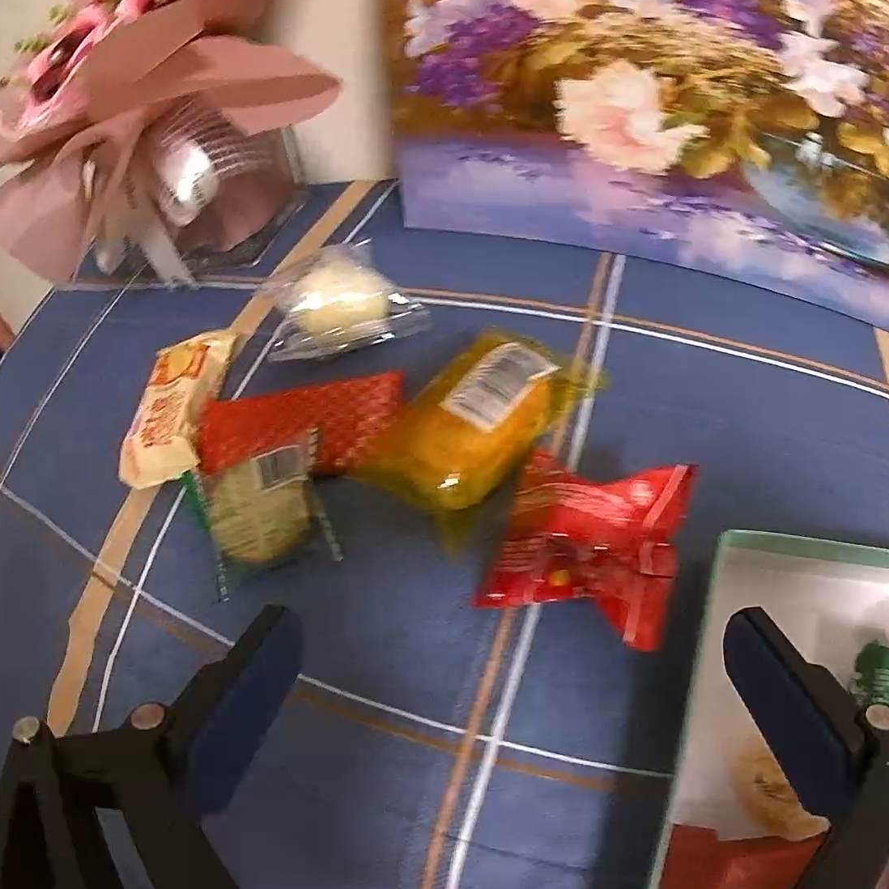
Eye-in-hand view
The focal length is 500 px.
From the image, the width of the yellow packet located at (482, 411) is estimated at 0.051 m.
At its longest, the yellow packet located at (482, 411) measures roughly 0.089 m.
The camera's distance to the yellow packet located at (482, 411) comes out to 0.196 m.
